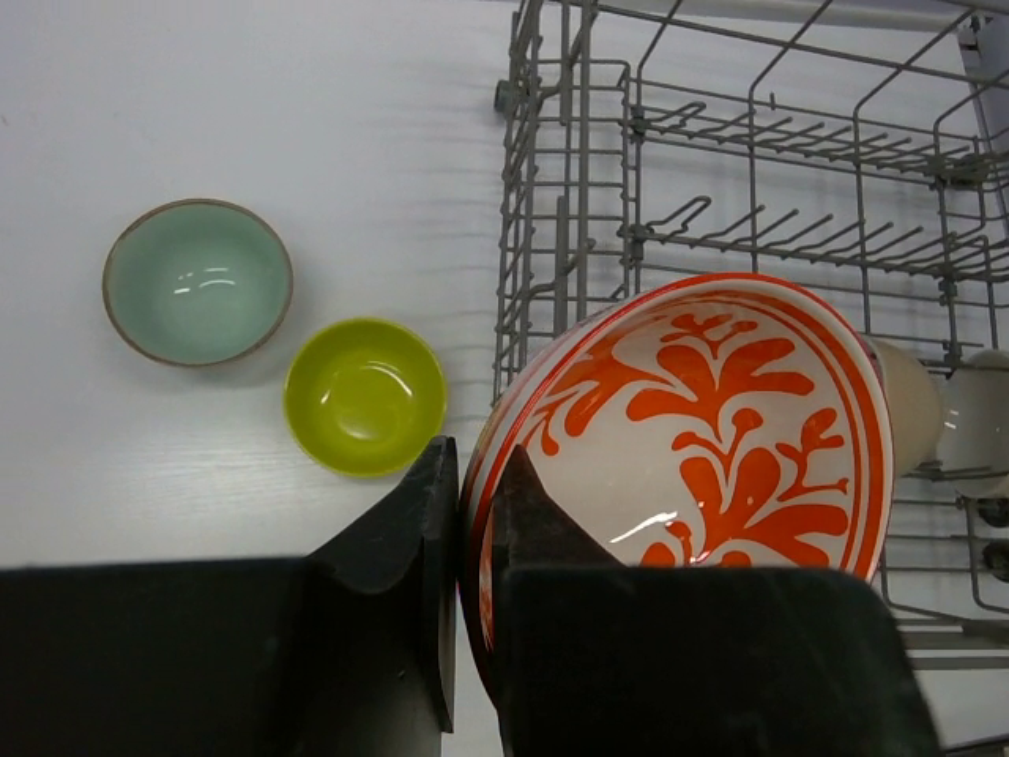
the pale teal bowl seen at [197, 283] width: 12.0 cm
the rack seen at [681, 145] depth from viewpoint: 55.3 cm
